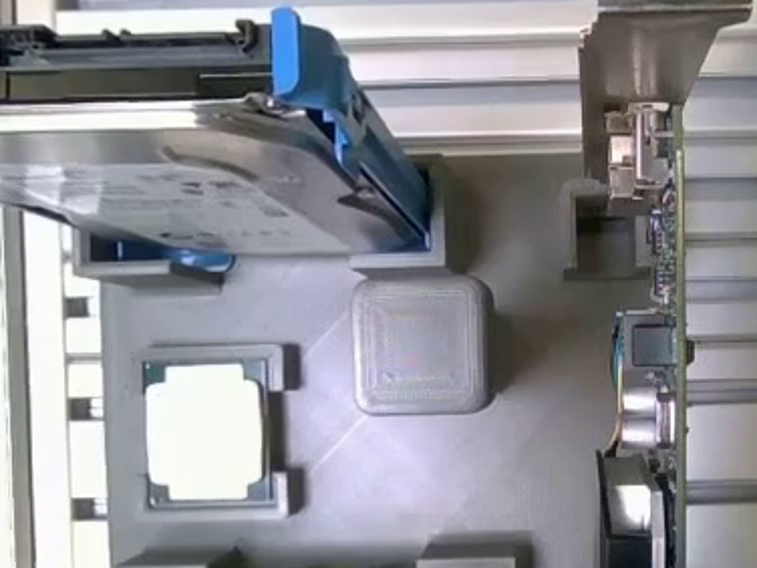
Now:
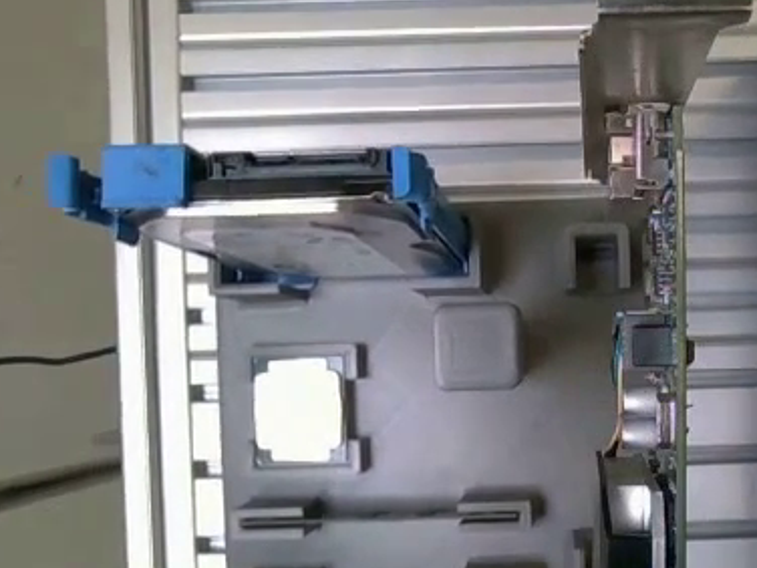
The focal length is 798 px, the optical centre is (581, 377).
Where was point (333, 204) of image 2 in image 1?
[187, 114]
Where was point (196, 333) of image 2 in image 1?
[76, 329]
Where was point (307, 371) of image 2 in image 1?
[217, 380]
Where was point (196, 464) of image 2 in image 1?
[76, 501]
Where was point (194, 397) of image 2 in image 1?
[74, 414]
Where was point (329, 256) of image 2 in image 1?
[230, 219]
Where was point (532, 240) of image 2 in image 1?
[519, 207]
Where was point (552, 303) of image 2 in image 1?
[545, 288]
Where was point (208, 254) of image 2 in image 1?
[56, 216]
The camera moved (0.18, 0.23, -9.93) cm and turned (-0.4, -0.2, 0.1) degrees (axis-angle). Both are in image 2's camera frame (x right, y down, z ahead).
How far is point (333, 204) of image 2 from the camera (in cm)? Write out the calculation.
Match in image 1: (187, 114)
Lens distortion: small
With the camera's turn undone = (187, 114) rotated by (0.4, 0.2, -0.1) degrees = (189, 109)
Parallax in x = 189 - 333 = -144 px
Pixels from centre = 189 - 581 = -392 px
Depth = (focal length · move right - pixels from centre · move ahead) / parallax = (798 · 0.18 - (-392) · (-9.93)) / (-144) = (143.64 - 3892.56) / (-144) = -3748.92 / (-144) = 26.0 cm
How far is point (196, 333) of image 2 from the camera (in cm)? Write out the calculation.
Match in image 1: (76, 329)
Lens distortion: small
With the camera's turn undone = (76, 329) rotated by (0.4, 0.2, -0.1) degrees = (80, 324)
Parallax in x = 80 - 196 = -116 px
Pixels from centre = 80 - 581 = -501 px
Depth = (focal length · move right - pixels from centre · move ahead) / parallax = (798 · 0.18 - (-501) · (-9.93)) / (-116) = (143.64 - 4974.93) / (-116) = -4831.29 / (-116) = 41.6 cm
